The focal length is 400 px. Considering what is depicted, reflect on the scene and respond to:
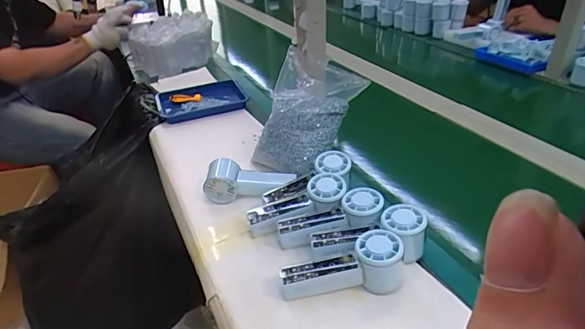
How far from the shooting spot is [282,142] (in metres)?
0.672

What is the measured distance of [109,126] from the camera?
3.753ft

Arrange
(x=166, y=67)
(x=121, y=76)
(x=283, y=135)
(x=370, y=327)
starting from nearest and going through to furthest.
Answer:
(x=370, y=327), (x=283, y=135), (x=166, y=67), (x=121, y=76)

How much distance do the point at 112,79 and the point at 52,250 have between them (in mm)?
715

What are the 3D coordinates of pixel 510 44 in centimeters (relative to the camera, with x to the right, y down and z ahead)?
(55.4, -30.5, 102.5)

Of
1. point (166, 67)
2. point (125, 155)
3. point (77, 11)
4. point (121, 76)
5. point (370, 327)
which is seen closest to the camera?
point (370, 327)

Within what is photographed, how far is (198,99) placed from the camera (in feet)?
3.212

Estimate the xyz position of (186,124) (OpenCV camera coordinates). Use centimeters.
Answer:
(-23.5, -8.8, 89.2)

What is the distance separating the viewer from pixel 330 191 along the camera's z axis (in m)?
0.573

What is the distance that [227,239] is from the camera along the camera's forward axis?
59.3cm

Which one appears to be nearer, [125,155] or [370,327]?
[370,327]

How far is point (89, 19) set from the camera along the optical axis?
128.7 centimetres

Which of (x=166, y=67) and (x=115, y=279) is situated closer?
(x=115, y=279)

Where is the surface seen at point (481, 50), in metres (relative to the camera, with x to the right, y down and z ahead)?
(0.527, -0.317, 1.122)

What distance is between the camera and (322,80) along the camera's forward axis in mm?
663

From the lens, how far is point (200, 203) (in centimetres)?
66.5

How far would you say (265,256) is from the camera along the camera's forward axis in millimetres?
566

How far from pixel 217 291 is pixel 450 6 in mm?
1060

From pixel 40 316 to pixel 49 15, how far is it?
1.040 m

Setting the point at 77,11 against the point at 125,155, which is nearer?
the point at 125,155

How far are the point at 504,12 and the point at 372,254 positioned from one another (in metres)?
1.021

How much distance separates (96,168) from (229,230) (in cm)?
52.2

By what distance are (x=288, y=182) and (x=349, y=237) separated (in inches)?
6.16
